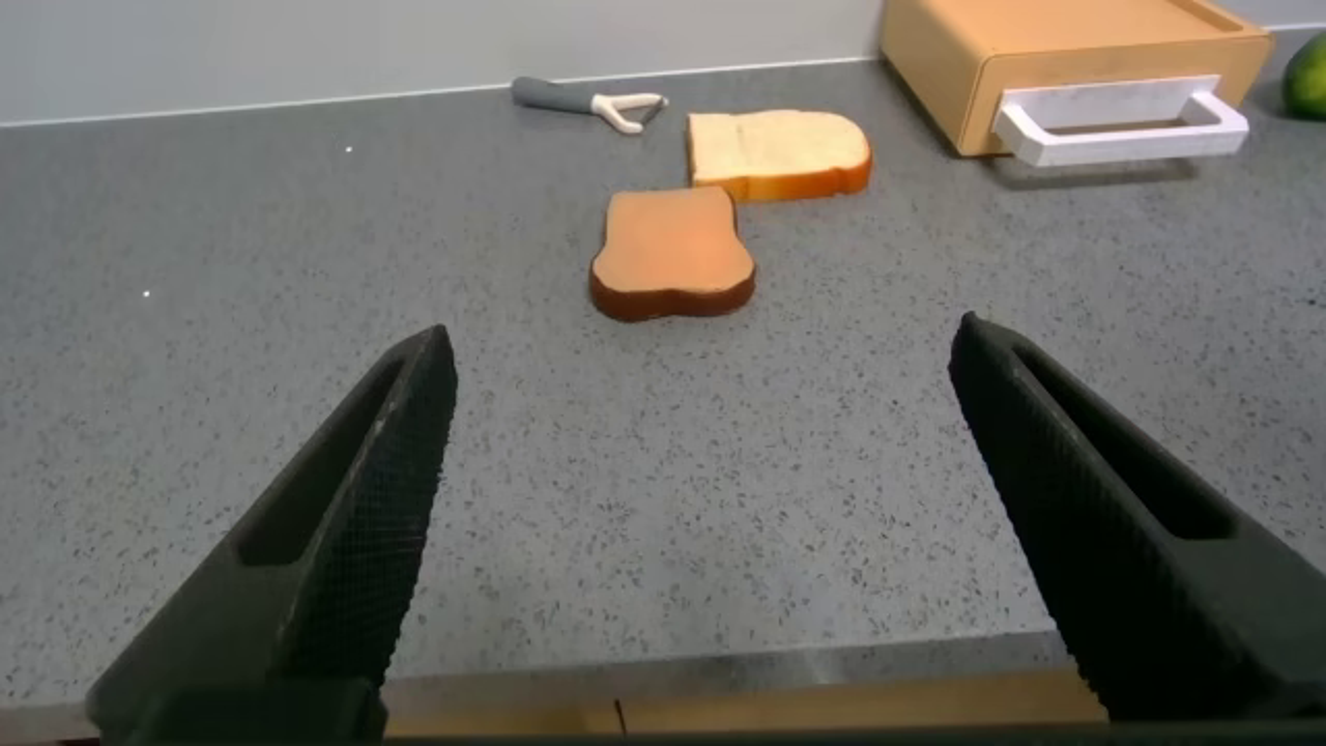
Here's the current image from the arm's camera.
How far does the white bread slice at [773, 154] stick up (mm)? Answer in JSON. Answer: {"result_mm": 21}
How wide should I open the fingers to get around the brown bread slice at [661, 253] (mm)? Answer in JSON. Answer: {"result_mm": 90}
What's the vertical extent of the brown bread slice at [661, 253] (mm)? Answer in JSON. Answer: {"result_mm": 24}
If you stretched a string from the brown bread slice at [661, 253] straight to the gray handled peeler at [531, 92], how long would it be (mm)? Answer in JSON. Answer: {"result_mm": 299}
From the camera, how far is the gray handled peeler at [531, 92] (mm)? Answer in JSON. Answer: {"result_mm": 609}
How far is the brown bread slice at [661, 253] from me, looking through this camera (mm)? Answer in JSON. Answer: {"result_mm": 403}
